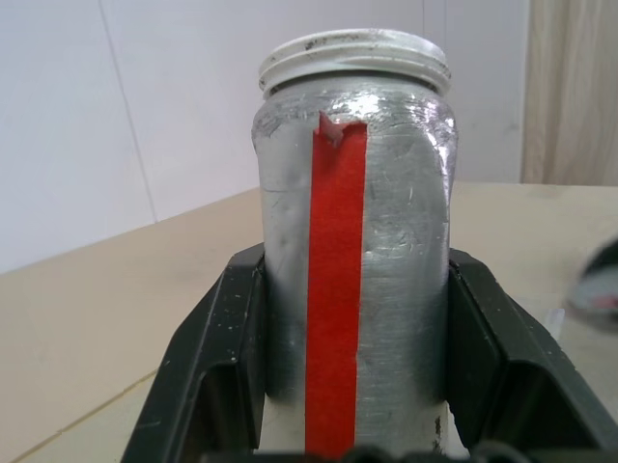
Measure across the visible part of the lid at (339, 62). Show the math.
Real size ~ 3.5 cm
Opposite edges: (261, 64), (445, 60)
Size in pixels = sqrt((445 - 261)**2 + (64 - 60)**2) = 184 px
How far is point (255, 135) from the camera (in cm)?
7.6
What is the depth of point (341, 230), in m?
0.07
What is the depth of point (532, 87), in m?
1.03
